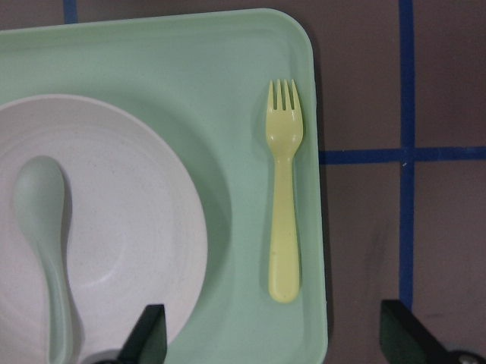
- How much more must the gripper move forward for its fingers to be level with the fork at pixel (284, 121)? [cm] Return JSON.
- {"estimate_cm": 9.2}
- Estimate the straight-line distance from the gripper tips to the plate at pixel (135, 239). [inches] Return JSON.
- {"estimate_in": 5.2}
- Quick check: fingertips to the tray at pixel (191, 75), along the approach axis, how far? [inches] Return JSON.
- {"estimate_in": 4.1}
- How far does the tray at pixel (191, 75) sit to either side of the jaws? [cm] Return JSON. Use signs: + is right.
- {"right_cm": -5.1}
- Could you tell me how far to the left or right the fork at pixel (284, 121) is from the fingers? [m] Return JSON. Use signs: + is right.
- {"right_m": 0.015}
